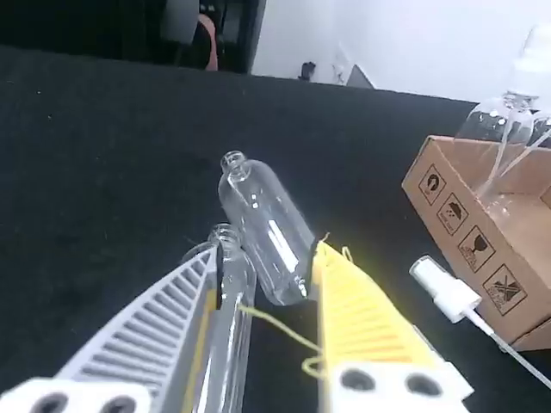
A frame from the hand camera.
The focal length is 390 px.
The camera's distance to point (x=448, y=311) comes out to 10 inches.
Comparing point (x=453, y=323) and point (x=448, y=389), the smaller distance from the camera belongs to point (x=448, y=389).
The distance between the lens and point (x=543, y=260) is 12 inches.
Point (x=310, y=71) has a depth from the camera of 66 inches.
Comparing point (x=39, y=278) and point (x=77, y=39), the smaller distance from the camera belongs to point (x=39, y=278).
Measured point to point, point (x=453, y=323) and point (x=448, y=389) are 8 inches apart.
